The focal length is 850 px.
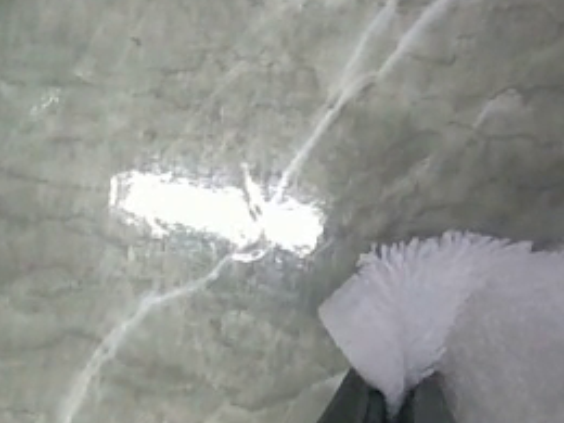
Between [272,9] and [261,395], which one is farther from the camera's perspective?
[261,395]

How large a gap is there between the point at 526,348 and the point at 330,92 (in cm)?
5.5

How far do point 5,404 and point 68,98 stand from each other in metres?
0.062

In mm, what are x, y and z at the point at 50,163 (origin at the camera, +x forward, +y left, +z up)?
(152, 38, 8)

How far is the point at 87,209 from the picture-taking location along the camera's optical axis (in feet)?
0.502

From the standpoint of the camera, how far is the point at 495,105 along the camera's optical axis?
133 millimetres

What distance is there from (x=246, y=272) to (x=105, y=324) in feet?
0.094

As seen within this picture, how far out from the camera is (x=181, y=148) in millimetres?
146

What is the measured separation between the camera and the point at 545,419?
5.75 inches

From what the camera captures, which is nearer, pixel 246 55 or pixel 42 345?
pixel 246 55

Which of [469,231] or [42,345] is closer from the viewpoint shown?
[469,231]

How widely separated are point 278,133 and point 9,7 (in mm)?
46

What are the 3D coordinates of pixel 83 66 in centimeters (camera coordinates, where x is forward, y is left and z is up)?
(14.5, 3.1, 2.3)

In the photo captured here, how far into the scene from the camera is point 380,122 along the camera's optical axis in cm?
13.8

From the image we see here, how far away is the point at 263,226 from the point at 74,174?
3.3 cm

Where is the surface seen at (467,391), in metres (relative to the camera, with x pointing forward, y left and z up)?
(0.147, -0.033, -0.032)

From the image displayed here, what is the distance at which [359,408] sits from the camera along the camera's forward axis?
0.117 metres

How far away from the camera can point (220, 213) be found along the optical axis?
0.148 m

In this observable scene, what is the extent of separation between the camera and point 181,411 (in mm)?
163

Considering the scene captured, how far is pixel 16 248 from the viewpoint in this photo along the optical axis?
0.520ft

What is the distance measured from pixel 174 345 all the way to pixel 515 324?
0.202ft
